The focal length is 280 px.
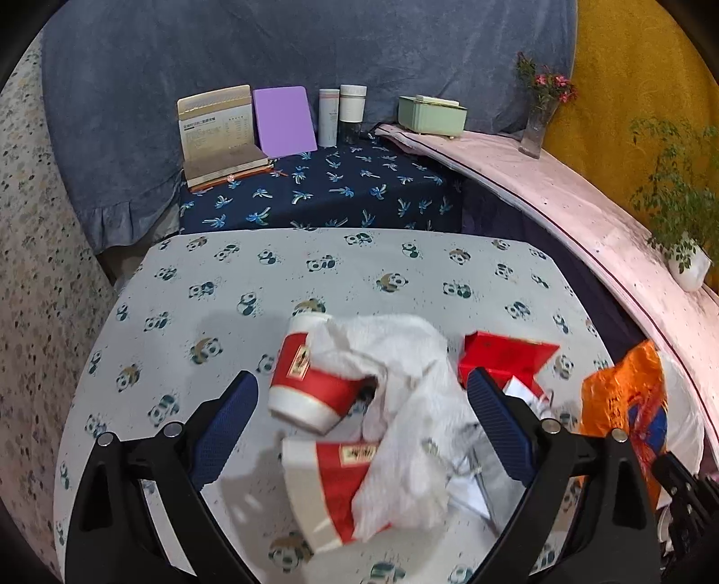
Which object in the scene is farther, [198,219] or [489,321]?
[198,219]

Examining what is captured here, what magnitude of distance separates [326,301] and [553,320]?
0.288 metres

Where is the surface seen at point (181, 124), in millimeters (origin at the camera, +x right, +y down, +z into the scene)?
(-458, -428, 501)

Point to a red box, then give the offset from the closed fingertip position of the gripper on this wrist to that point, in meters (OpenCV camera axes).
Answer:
(508, 355), offset (0.137, 0.024, 0.095)

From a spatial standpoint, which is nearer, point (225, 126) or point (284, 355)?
point (284, 355)

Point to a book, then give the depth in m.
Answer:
(220, 130), 0.582 m

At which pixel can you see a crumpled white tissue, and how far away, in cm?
(405, 360), 17.9 cm

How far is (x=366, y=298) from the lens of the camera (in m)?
0.301

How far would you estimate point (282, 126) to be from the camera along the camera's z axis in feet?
2.176

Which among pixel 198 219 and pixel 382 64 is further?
pixel 382 64

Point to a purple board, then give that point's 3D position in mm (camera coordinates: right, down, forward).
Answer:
(283, 121), at (-219, -485, 661)

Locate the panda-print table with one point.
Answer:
[180, 288]

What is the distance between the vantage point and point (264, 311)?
281mm

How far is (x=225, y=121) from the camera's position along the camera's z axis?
575 millimetres

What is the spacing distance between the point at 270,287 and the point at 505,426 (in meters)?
0.281

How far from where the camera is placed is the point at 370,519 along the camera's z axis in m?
0.120

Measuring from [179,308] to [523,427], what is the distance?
1.100ft

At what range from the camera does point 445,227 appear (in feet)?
2.553

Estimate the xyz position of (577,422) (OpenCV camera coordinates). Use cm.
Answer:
(22.4, 13.5, 19.6)

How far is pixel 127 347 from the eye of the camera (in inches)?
8.92

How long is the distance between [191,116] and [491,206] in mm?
845

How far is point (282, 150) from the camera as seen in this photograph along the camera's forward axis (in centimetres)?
68.1
